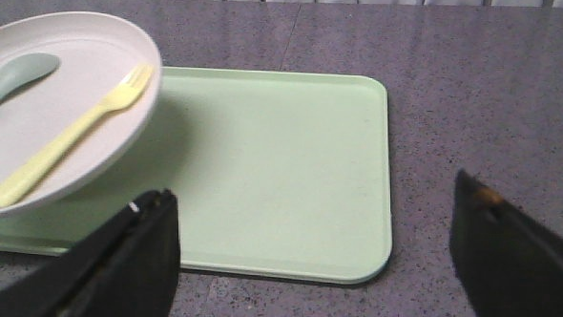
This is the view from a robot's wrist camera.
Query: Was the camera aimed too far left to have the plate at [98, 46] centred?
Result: No.
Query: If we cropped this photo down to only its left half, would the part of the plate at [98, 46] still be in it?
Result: Yes.
